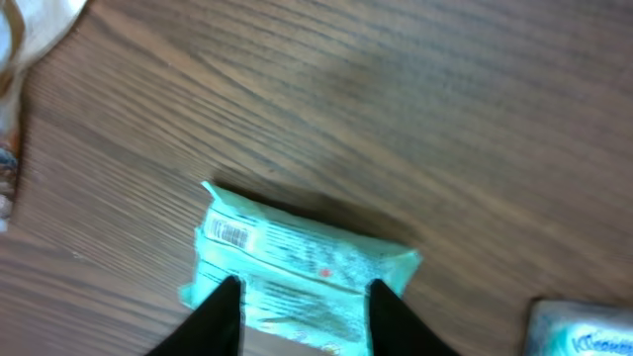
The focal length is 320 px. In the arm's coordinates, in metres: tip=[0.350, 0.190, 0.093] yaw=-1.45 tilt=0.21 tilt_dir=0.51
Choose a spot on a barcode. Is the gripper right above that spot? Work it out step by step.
Barcode: at (225, 231)
Spot straight below the gripper: (328, 196)
Gap right in the picture ≈ -0.055 m
Gap up in the picture ≈ -0.014 m
Picture right, in the arm's axes = (cos(yaw), sin(yaw)) = (cos(-1.45), sin(-1.45)) = (0.121, -0.993)
Picture up, in the arm's axes = (-sin(yaw), cos(yaw)) = (0.993, 0.121)
Move = gap right × picture right + gap up × picture up = -0.055 × (0.121, -0.993) + (-0.014) × (0.993, 0.121) = (-0.021, 0.053) m
Target = tip + move = (0.350, 0.190) + (-0.021, 0.053) = (0.329, 0.243) m
Distance to move = √((-0.021)² + 0.053²) = 0.057 m
Lined up (within 0.02 m)? 0.057 ≥ 0.02, so no
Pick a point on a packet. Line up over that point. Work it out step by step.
Packet: at (307, 265)
Spot straight below the gripper: (328, 196)
Gap right in the picture ≈ -0.010 m
Gap up in the picture ≈ -0.033 m
Picture right, in the arm's axes = (cos(yaw), sin(yaw)) = (cos(-1.45), sin(-1.45)) = (0.121, -0.993)
Picture up, in the arm's axes = (-sin(yaw), cos(yaw)) = (0.993, 0.121)
Move = gap right × picture right + gap up × picture up = -0.010 × (0.121, -0.993) + (-0.033) × (0.993, 0.121) = (-0.034, 0.006) m
Target = tip + move = (0.350, 0.190) + (-0.034, 0.006) = (0.316, 0.196) m
Distance to move = √((-0.034)² + 0.006²) = 0.035 m
Already lined up (within 0.02 m)? 0.035 ≥ 0.02, so no
